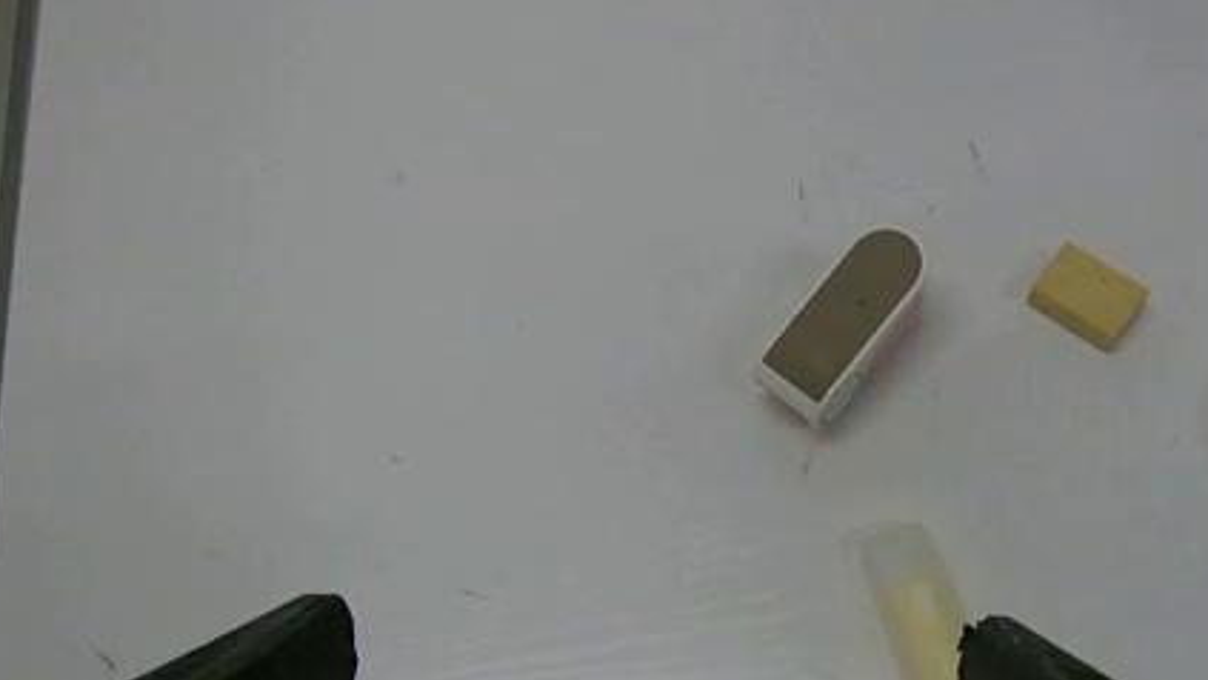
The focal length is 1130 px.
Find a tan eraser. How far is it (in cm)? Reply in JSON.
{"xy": [1083, 295], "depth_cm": 36.9}
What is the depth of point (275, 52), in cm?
45.0
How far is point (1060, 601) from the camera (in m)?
0.349
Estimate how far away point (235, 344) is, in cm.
40.8
